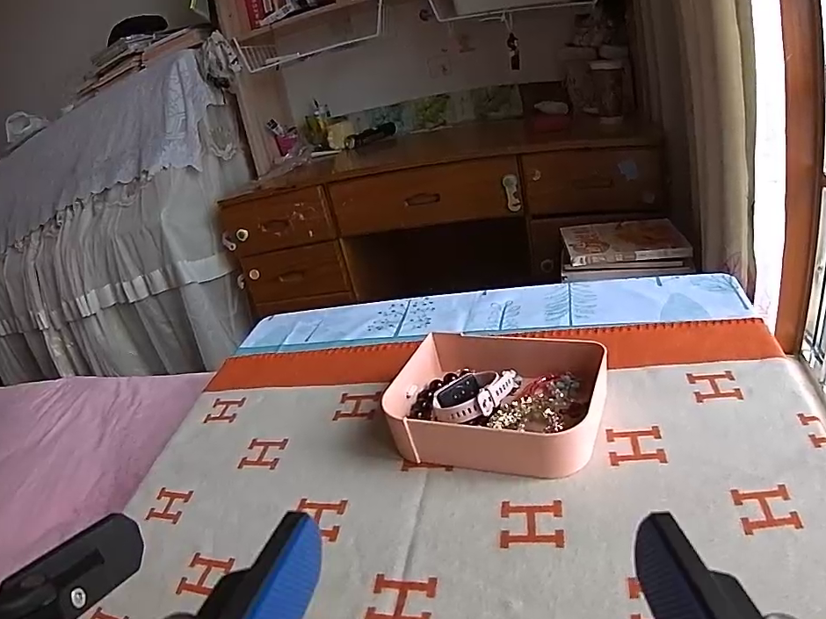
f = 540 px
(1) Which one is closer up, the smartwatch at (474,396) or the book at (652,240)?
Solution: smartwatch
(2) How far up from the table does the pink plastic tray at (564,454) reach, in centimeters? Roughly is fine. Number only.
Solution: 4
